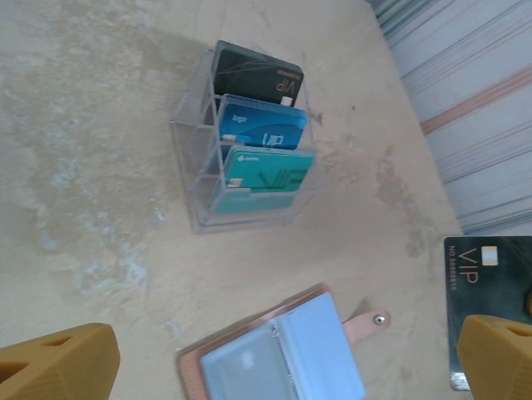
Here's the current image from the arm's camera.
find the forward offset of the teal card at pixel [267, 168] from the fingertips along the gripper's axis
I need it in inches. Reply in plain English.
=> The fingertips would come level with the teal card at pixel [267, 168] after a forward move of 7.4 inches.
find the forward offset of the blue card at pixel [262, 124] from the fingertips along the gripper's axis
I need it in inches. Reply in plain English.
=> The fingertips would come level with the blue card at pixel [262, 124] after a forward move of 7.9 inches.
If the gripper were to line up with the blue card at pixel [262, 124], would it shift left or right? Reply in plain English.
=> The blue card at pixel [262, 124] lies to the gripper's left.
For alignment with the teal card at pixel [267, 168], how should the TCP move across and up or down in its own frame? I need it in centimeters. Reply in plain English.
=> In the gripper's frame, pointing the fingers straight at the teal card at pixel [267, 168] calls for a shift of 1.3 centimeters left and 2.1 centimeters down.
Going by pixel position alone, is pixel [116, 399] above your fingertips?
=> No.
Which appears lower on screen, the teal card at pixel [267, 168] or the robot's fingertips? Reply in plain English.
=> In the image, the robot's fingertips appear lower than the teal card at pixel [267, 168].
